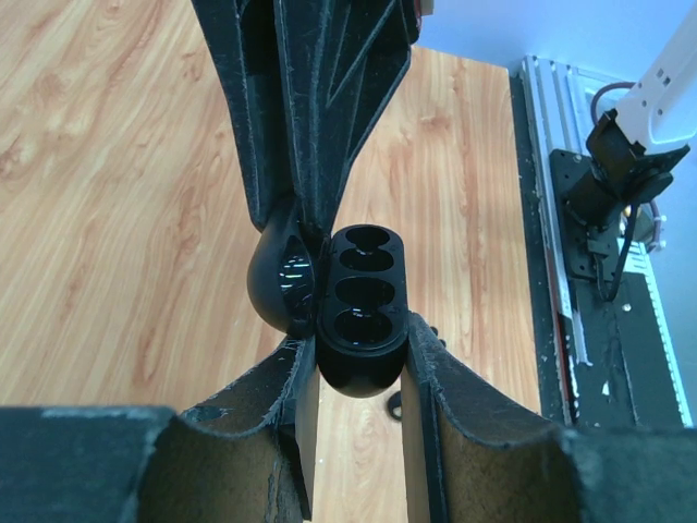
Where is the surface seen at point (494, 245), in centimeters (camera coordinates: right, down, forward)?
(16.9, -1.8, 53.5)

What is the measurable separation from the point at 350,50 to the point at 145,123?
460 millimetres

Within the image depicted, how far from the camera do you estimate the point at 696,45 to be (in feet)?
1.221

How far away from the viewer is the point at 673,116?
41.1cm

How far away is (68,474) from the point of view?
31mm

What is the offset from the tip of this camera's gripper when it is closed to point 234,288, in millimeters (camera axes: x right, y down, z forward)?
(-112, 7, 303)

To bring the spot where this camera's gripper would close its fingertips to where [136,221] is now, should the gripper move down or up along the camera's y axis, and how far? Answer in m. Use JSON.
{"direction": "up", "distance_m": 0.058}

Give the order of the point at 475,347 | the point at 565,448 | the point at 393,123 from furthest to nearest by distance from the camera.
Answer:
the point at 393,123 → the point at 475,347 → the point at 565,448

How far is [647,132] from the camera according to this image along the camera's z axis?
0.433 m

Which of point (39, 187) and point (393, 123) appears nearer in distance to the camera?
point (39, 187)

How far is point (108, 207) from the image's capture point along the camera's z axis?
18.61 inches

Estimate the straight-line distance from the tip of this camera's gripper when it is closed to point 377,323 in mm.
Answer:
28

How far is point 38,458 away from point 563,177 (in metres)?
0.655

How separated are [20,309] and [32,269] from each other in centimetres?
3.9

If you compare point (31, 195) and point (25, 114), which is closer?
point (31, 195)

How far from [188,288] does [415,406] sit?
38.4 centimetres

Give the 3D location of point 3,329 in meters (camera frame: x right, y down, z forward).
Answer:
(-0.285, 0.056, 0.398)

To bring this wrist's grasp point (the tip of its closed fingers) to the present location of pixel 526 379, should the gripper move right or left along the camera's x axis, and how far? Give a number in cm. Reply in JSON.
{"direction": "right", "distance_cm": 17.1}

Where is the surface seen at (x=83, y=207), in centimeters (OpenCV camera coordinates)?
(-25.8, -5.2, 46.8)

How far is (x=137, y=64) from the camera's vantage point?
580 mm

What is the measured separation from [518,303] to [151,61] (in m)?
0.522

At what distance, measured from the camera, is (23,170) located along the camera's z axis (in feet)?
1.564

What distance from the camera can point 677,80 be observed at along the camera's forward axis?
0.394m

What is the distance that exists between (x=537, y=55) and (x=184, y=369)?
0.703 m

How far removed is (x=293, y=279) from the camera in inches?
4.75

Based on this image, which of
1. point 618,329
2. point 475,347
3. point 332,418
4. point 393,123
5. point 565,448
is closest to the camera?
point 565,448

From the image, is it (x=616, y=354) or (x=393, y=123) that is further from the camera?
(x=393, y=123)
